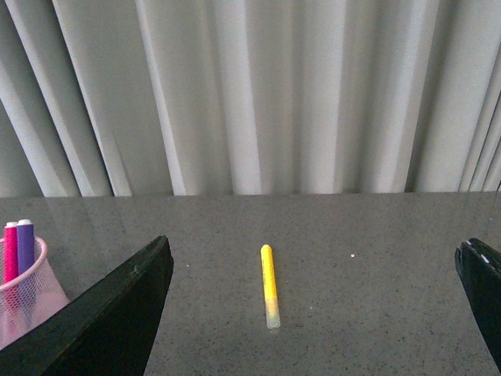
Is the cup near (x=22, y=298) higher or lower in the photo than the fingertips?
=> Lower.
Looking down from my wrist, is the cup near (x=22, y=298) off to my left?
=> Yes.
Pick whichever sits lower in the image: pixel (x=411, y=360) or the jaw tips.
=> Pixel (x=411, y=360).
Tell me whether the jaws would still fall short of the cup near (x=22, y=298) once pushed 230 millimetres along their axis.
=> No.
